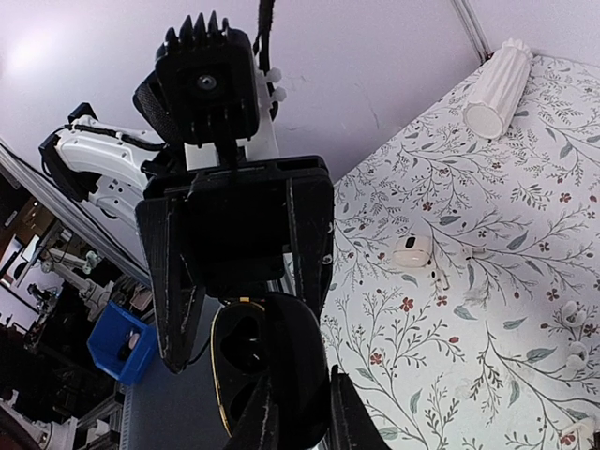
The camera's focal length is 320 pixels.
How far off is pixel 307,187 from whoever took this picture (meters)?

0.148 m

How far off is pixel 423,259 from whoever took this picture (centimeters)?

38.8 cm

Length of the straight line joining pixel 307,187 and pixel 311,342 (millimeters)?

79 mm

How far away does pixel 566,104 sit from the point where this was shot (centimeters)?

37.9 cm

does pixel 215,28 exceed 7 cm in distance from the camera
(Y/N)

Y

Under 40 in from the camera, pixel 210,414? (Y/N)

Y

